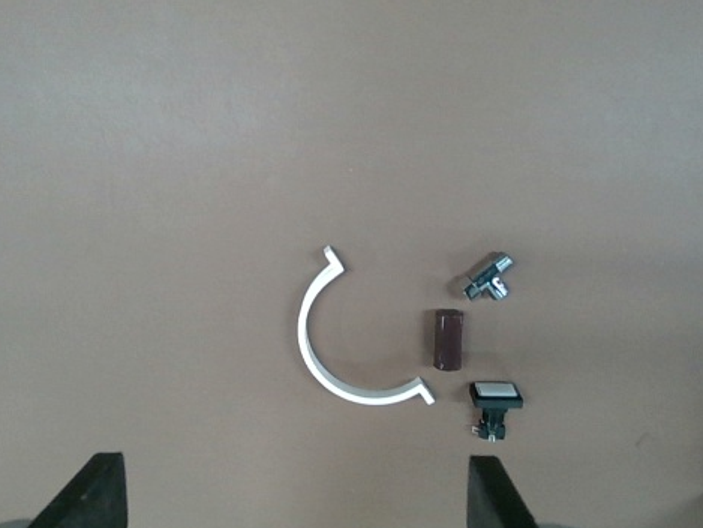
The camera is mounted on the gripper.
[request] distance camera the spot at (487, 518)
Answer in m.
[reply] 0.134 m
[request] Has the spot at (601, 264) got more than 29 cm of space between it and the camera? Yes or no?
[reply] Yes
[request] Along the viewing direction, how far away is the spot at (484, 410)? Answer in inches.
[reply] 24.7 in
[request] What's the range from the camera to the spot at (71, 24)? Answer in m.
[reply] 0.578 m
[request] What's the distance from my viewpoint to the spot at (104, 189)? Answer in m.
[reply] 0.605 m
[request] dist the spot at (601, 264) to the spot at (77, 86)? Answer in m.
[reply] 0.579 m
